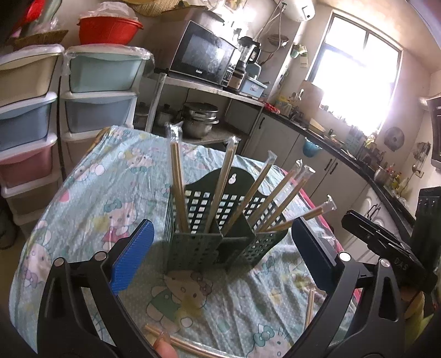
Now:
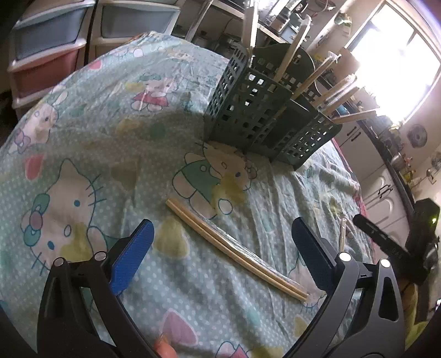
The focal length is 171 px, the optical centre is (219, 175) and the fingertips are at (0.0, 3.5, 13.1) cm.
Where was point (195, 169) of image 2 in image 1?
[160, 299]
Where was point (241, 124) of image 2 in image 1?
[189, 258]
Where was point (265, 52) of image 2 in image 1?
[199, 184]
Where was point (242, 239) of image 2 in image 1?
[202, 340]
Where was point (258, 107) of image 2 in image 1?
[197, 249]
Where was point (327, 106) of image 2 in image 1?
[273, 209]
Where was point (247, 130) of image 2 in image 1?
[196, 261]
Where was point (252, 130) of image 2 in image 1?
[200, 260]
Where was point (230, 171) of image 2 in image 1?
[188, 293]
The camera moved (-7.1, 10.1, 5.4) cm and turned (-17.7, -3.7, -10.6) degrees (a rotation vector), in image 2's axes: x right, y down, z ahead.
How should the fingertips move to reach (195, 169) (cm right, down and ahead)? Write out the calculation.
Same point in image 1: (160, 299)
Lens distortion: too large to triangulate
Depth ~ 17.8 cm
Right of the camera = (x - centre x) * depth / focal length = (195 - 219) * 17.8 / 171 = -2.5 cm
Down from the camera = (y - centre y) * depth / focal length = (169 - 175) * 17.8 / 171 = -0.6 cm
Offset = (right, down, depth) - fingertips = (-2.5, -0.6, 17.8) - (0.0, 3.5, 13.1) = (-2.5, -4.1, 4.7) cm
Between the fingers? no
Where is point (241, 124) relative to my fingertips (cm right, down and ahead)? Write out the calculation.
Same point in image 1: (189, 258)
Lens distortion: too large to triangulate
Depth ~ 19.7 cm
Right of the camera ~ 2.6 cm
Down from the camera ~ -6.2 cm
Offset = (right, down, depth) - fingertips = (2.6, -6.2, 19.7) - (0.0, 3.5, 13.1) = (2.6, -9.7, 6.6) cm
Between the fingers? no
